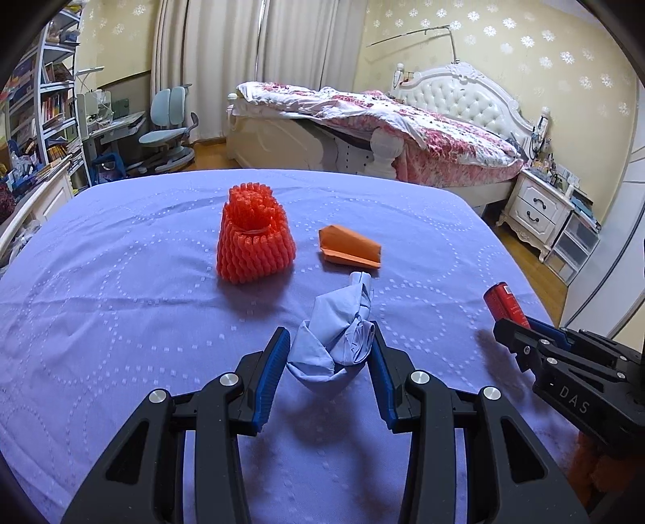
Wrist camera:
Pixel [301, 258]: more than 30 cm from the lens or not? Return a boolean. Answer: false
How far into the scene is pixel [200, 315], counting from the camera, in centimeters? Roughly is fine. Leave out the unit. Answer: 16
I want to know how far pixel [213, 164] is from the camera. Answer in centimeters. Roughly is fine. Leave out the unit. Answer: 189
